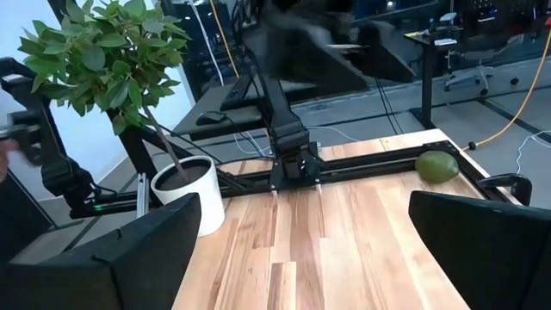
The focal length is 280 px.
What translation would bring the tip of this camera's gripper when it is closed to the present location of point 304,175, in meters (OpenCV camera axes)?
(0.046, 0.031, 0.571)

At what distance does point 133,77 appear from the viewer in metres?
0.42

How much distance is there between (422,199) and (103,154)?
351.9 centimetres

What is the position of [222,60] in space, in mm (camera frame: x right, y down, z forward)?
(-749, -1201, 3534)

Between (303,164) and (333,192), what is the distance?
10.2 cm

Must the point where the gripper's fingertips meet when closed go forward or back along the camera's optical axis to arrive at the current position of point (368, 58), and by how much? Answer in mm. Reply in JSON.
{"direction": "forward", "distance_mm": 190}

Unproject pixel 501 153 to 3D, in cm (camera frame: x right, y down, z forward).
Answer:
(162.5, -0.8, 202.7)

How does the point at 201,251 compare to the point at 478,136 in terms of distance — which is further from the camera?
the point at 478,136

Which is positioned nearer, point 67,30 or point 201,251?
point 67,30

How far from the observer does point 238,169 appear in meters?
0.83

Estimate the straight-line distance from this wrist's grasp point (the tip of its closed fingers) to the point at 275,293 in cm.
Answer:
39.2

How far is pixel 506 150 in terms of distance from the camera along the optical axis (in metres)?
2.05

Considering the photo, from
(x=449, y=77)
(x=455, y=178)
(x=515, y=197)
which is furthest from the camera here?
(x=449, y=77)

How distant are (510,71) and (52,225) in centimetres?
489.1

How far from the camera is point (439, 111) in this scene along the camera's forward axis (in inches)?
112.84

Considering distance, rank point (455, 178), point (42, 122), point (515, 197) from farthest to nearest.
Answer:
point (42, 122) → point (455, 178) → point (515, 197)

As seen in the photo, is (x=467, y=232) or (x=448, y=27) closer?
(x=467, y=232)

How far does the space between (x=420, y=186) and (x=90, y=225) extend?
8.275 feet

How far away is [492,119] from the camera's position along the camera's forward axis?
2495mm

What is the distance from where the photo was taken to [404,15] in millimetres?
3299

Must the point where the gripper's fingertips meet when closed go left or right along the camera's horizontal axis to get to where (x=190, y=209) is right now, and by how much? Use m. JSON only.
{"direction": "left", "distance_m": 0.042}

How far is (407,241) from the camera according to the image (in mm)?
475

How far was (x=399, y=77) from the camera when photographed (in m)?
0.29

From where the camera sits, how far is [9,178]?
7.070 ft

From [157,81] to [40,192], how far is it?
2.77 m

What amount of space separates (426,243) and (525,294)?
3.4cm

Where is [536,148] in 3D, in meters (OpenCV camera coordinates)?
(1.850, -0.045, 1.989)
